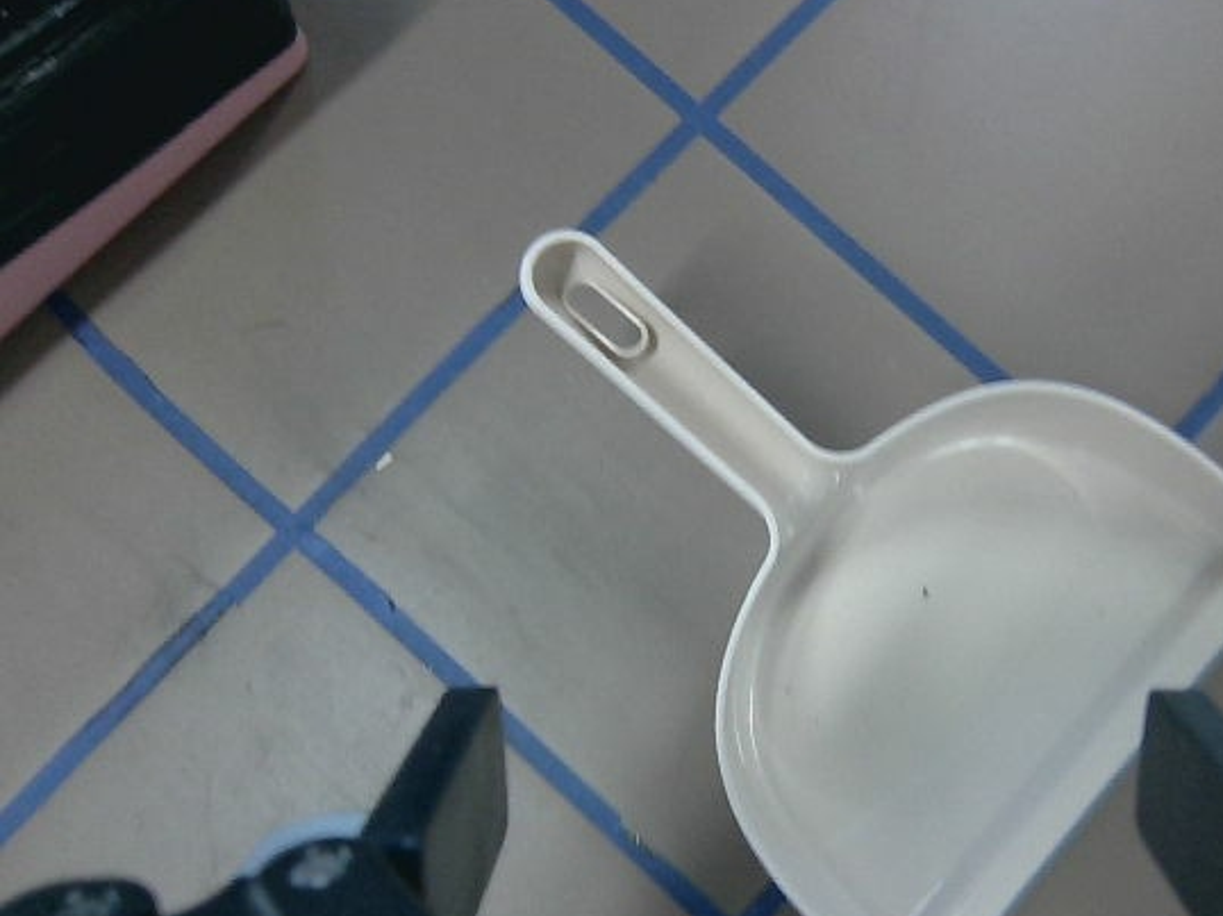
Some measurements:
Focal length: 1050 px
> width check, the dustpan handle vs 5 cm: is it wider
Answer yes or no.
no
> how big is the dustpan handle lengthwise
approx. 15.8 cm
